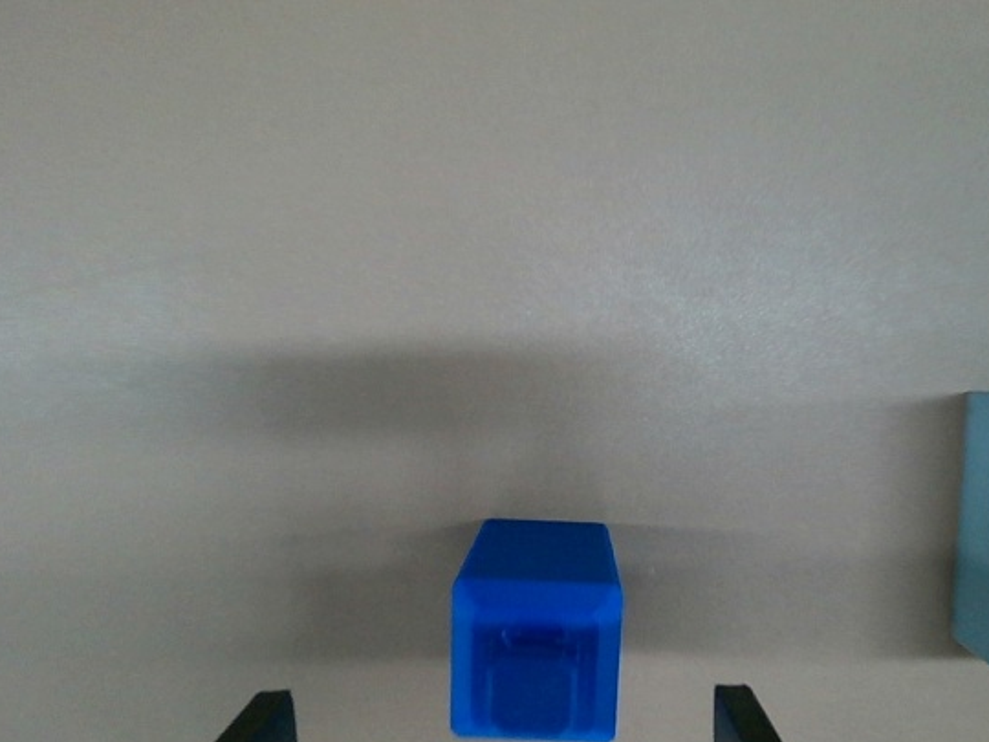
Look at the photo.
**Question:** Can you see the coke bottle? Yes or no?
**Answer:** no

